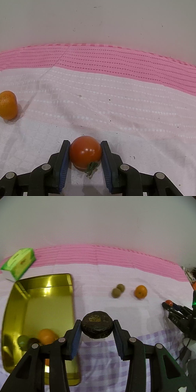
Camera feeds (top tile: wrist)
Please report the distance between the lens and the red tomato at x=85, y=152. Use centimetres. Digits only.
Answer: 9.8
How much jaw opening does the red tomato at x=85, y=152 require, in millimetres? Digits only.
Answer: 31
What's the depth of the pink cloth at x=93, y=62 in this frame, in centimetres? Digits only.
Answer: 24.7
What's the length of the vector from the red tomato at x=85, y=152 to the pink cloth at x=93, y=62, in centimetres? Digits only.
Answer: 20.6
